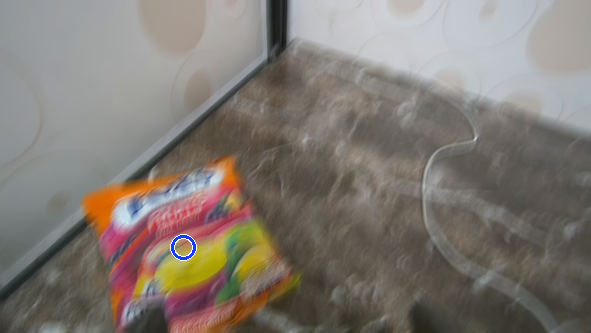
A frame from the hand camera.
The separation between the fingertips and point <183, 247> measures 5 inches.
